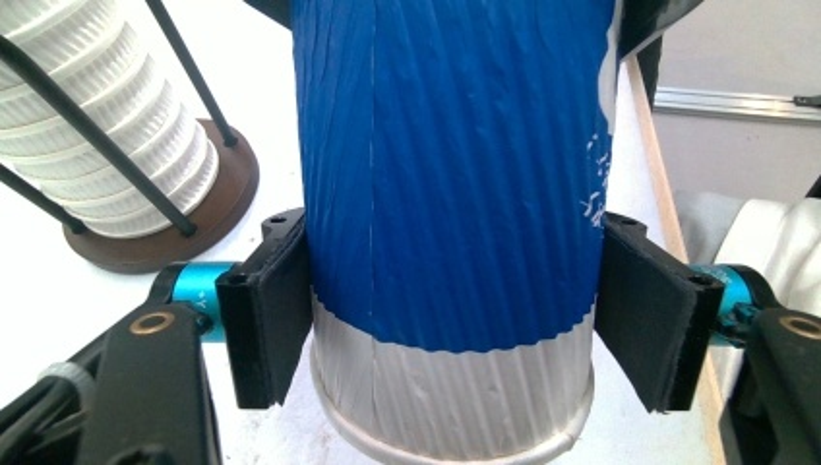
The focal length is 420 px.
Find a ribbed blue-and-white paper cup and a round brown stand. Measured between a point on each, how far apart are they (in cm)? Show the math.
Ribbed blue-and-white paper cup: at (457, 92), depth ≈ 5.9 cm
Round brown stand: at (144, 254), depth ≈ 21.2 cm
Difference in the image plane ≈ 14.5 cm
Depth difference = 21.2 − 5.9 = 15.3 cm
Straight-line distance = √(difference in the image plane² + depth difference²) = √(14.5² + 15.3²) = 21.1 cm
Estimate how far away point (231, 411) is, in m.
0.175
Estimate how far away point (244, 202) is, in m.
0.233
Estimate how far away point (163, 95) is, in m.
0.193
